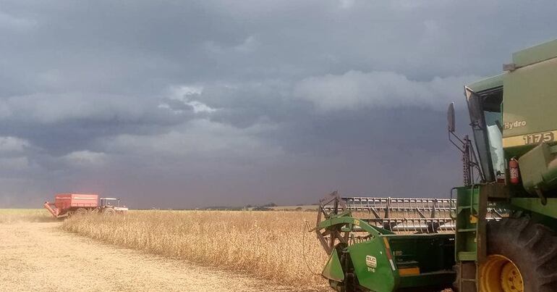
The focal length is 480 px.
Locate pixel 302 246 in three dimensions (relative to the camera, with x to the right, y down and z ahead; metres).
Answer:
(0.60, 2.48, 11.83)

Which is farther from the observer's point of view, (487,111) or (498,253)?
(487,111)

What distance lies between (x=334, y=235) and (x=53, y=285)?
6.49 meters

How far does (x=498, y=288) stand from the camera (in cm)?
521

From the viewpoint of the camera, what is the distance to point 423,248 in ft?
22.1

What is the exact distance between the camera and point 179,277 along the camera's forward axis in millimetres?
11375

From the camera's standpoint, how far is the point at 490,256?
5.15 meters

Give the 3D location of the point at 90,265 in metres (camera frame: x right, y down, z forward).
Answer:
(-5.21, 3.30, 13.27)

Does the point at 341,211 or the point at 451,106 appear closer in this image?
the point at 451,106

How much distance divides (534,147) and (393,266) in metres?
2.28

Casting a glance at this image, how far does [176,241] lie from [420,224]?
978 cm

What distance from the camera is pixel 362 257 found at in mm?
6730

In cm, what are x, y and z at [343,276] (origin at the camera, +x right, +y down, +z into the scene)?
(96, 191, 703)

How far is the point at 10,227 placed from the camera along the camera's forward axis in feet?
103

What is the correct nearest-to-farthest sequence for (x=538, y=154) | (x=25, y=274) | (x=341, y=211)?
(x=538, y=154)
(x=341, y=211)
(x=25, y=274)

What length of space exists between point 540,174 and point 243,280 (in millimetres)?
7512

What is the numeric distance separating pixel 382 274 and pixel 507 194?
1870mm

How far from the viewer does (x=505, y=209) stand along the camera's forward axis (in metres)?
5.84

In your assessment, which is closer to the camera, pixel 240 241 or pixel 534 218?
pixel 534 218

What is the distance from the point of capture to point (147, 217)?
3006 cm

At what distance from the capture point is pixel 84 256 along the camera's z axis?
1519cm

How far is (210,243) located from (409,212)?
7331mm

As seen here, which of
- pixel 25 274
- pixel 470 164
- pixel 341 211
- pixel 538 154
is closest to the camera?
pixel 538 154
